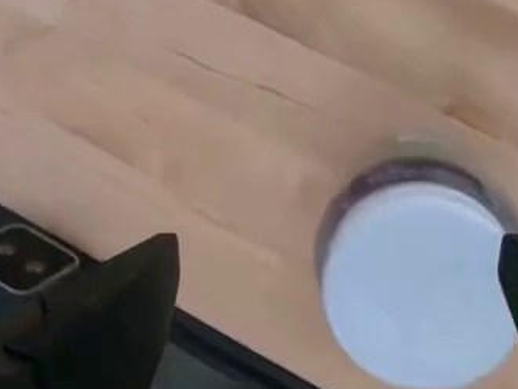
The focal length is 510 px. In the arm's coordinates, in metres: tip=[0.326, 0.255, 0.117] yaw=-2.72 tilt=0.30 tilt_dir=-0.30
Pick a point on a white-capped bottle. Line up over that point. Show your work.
White-capped bottle: pixel (414, 280)
Where the gripper would land: (356, 227)
Error right in the image ~ 0.014 m
Error up in the image ~ -0.012 m
Image right, in the arm's axes = (cos(yaw), sin(yaw)) = (cos(-2.72), sin(-2.72)) = (-0.912, -0.409)
Image up, in the arm's axes = (-sin(yaw), cos(yaw)) = (0.409, -0.912)
Move = error right * image right + error up * image up = 0.014 * (-0.912, -0.409) + (-0.012) * (0.409, -0.912) = (-0.018, 0.005) m
New position = tip + move = (0.326, 0.255) + (-0.018, 0.005) = (0.308, 0.260) m
Length of the move = sqrt((-0.018)**2 + 0.005**2) = 0.019 m
Lined up before the move (within 0.02 m)? 0.019 < 0.02, so yes
